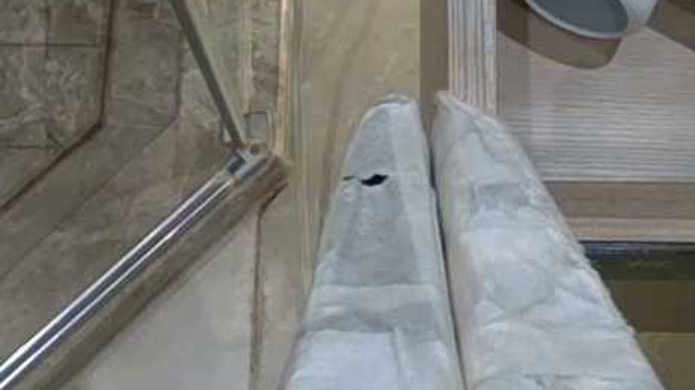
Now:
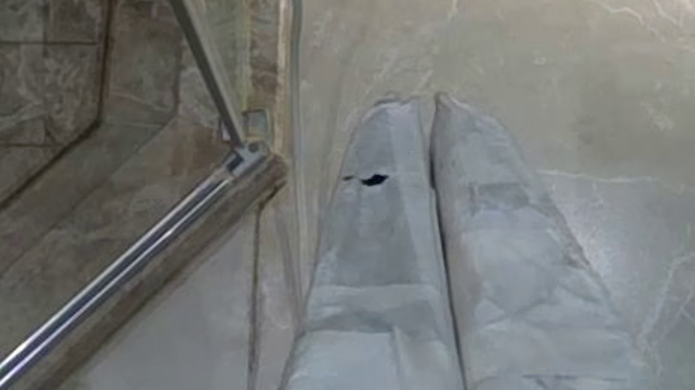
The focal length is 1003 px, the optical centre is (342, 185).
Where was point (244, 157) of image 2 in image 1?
[246, 159]
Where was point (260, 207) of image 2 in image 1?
[261, 209]
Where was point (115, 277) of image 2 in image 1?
[117, 279]
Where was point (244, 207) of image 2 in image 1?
[246, 209]
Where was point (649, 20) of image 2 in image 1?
hidden
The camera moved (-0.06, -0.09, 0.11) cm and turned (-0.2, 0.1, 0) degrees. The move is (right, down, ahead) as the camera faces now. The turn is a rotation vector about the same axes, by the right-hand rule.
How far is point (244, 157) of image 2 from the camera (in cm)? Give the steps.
Same point in image 1: (246, 159)
Lens distortion: small
With the camera's turn undone = (246, 159) rotated by (0.2, -0.1, 0) degrees = (244, 155)
Disparity in y = 155 - 157 = -2 px, too small to triangulate
Depth by eye ≈ 66.6 cm
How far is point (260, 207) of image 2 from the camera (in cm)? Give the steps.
Same point in image 1: (261, 209)
Lens distortion: small
With the camera's turn undone = (261, 209) rotated by (0.2, -0.1, 0) degrees = (259, 206)
Disparity in x = 259 - 260 = -1 px, too small to triangulate
Depth by eye ≈ 70.2 cm
